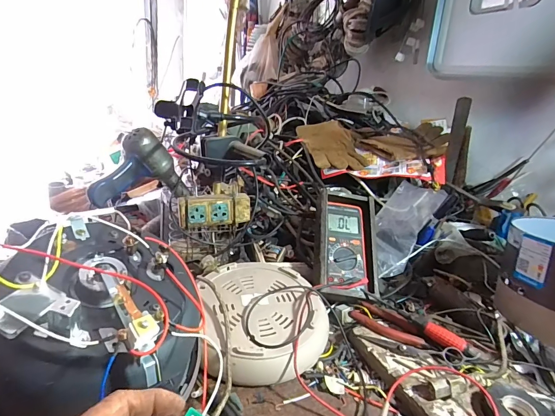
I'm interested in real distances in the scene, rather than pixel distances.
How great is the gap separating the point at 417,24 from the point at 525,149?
1.543 ft

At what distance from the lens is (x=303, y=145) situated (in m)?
0.920

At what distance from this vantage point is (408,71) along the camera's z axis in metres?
1.120

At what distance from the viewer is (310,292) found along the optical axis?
544 mm

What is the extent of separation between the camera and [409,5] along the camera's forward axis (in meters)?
1.044

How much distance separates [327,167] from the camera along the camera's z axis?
2.743 feet

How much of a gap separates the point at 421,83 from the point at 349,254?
0.732 metres

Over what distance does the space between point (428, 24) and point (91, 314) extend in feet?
3.565

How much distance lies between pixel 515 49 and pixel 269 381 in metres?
0.924

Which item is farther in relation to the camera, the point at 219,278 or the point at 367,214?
the point at 367,214

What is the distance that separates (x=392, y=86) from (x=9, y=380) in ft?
4.108

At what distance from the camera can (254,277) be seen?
580 millimetres

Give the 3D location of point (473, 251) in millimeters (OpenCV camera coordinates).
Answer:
(391, 88, 691)

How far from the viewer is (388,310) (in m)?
0.565

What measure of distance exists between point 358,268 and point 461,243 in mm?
242

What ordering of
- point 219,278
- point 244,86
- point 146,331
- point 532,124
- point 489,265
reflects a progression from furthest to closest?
point 244,86, point 532,124, point 489,265, point 219,278, point 146,331

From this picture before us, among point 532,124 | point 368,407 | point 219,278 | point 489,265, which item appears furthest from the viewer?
point 532,124

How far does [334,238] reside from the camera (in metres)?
0.639

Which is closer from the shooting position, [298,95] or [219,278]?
[219,278]

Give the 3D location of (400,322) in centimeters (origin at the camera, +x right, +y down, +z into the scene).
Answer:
(19.4, 18.1, 54.8)

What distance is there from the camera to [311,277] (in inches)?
25.20

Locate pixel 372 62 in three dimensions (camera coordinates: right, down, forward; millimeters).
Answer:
(349, -534, 1272)

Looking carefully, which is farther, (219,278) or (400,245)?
(400,245)
